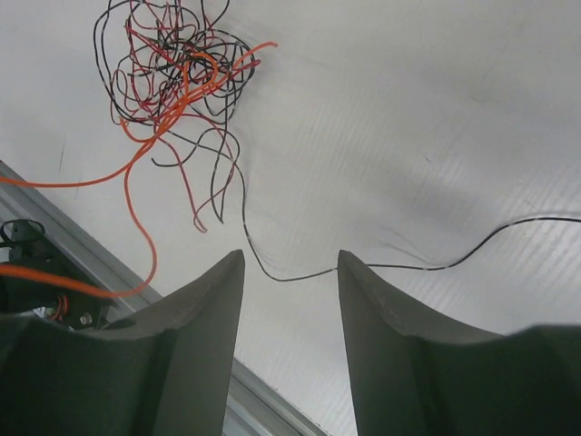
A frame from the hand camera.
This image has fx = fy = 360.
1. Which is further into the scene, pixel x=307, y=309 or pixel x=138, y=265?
Pixel x=138, y=265 sits farther back.
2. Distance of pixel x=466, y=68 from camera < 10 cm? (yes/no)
no
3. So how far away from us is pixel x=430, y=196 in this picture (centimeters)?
It's 22.6 cm away.
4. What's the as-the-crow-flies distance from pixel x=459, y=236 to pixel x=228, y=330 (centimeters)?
roughly 16.5 cm
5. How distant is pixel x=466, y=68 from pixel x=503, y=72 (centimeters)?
It comes to 2.0 cm.
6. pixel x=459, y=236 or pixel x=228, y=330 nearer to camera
Should be pixel x=228, y=330.
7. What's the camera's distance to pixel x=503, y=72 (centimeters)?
Approximately 20.0 cm.
